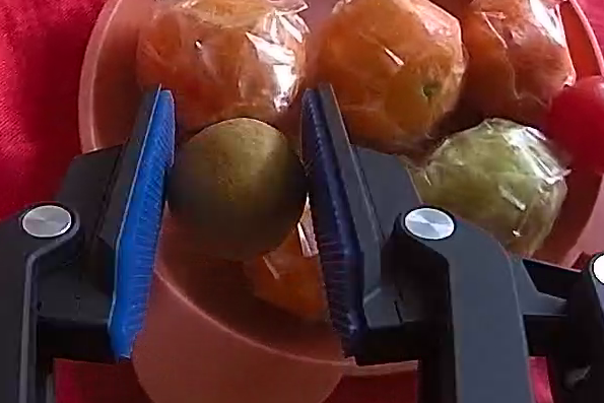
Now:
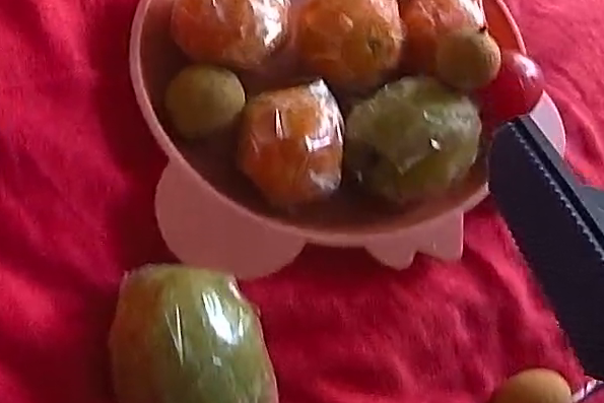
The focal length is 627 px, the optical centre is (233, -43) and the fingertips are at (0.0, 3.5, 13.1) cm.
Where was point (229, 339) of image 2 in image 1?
out of view
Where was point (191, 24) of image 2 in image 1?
[165, 73]
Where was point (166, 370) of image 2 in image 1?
out of view
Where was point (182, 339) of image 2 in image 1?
out of view
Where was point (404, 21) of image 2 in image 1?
[465, 45]
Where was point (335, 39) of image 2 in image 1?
[377, 83]
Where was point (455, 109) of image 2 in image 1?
[539, 177]
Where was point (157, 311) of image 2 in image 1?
out of view
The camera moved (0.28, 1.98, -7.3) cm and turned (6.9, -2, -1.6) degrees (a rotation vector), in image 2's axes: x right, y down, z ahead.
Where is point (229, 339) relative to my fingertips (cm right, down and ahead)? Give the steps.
Match in image 1: out of view, so can't triangulate
Depth by eye ≈ 13.5 cm
Right of the camera ≈ -0.1 cm
Down from the camera ≈ 9.5 cm
From the fingertips = (right, down, depth) - fingertips = (-0.1, 9.5, 13.5) - (0.0, 3.5, 13.1) = (-0.1, 6.0, 0.4) cm
Is that point where the fingertips would close? no
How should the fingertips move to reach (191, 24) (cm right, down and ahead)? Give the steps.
Match in image 1: (165, 73)
Lens distortion: small
Corrected for the turn = (165, 73) rotated by (-6.9, 2, 1.6) degrees = (181, 151)
Parallax in y = 151 - 24 = 127 px
Pixels from centre = 151 - (-43) = 194 px
Depth = (focal length * move down - pixels from centre * move ahead) / parallax = (627 * 1.98 - 194 * (-7.3)) / 127 = (1241.46 - (-1416.2)) / 127 = 2657.66 / 127 = 20.9 cm
Right of the camera = (x - centre x) * depth / focal length = (191 - 233) * 20.9 / 627 = -1.4 cm
Down from the camera = (y - centre y) * depth / focal length = (24 - (-43)) * 20.9 / 627 = 2.2 cm
From the fingertips = (right, down, depth) - fingertips = (-1.4, 2.2, 20.9) - (0.0, 3.5, 13.1) = (-1.4, -1.3, 7.8) cm
Is that point where the fingertips would close? no
